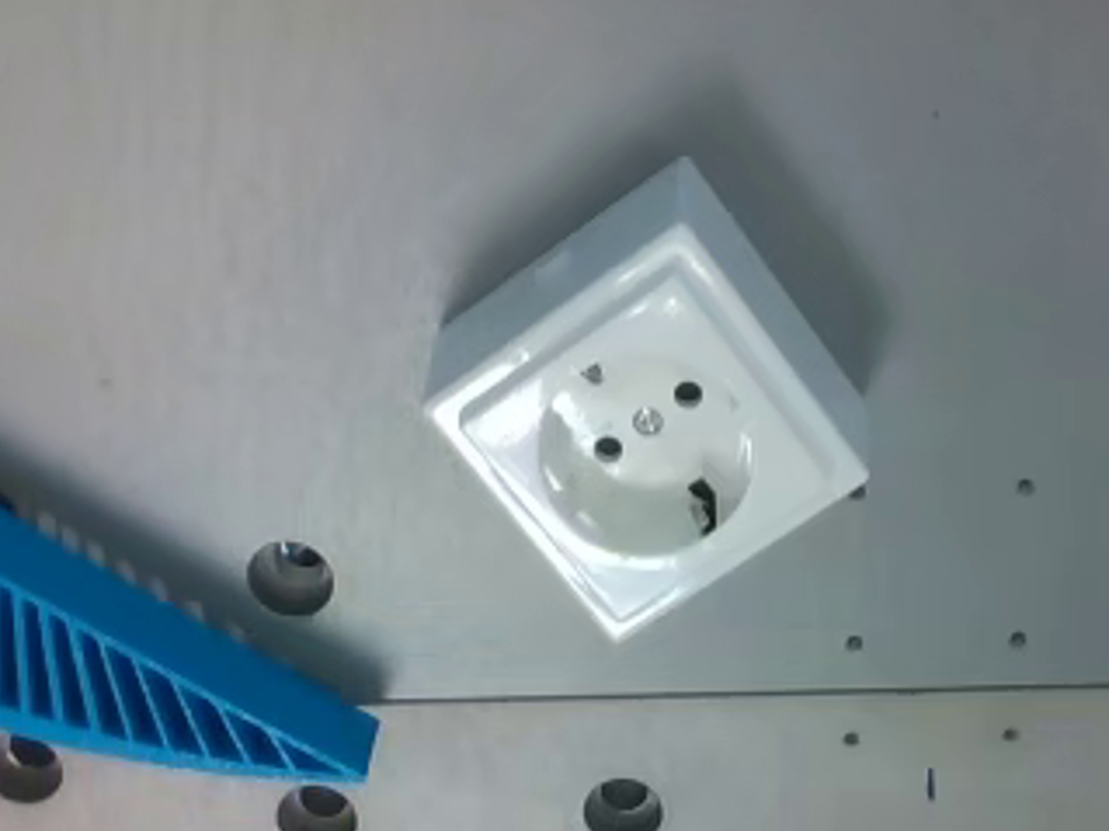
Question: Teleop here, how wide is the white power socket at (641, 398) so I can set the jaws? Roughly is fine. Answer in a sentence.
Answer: The width across the white power socket at (641, 398) works out to 7 centimetres.

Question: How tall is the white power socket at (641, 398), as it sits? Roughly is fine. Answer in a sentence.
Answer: The white power socket at (641, 398) rises 5 centimetres from the work surface.

